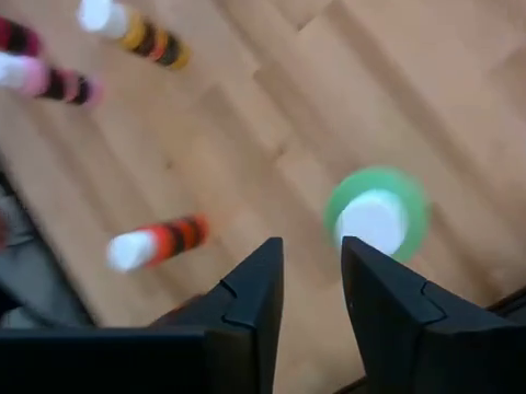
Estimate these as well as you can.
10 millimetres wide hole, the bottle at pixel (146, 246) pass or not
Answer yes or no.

No.

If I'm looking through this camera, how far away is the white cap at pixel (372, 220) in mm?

Approximately 147 millimetres.

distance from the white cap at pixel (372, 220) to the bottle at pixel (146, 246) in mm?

Approximately 187 millimetres.

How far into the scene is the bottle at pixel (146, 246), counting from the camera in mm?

Approximately 267 millimetres.

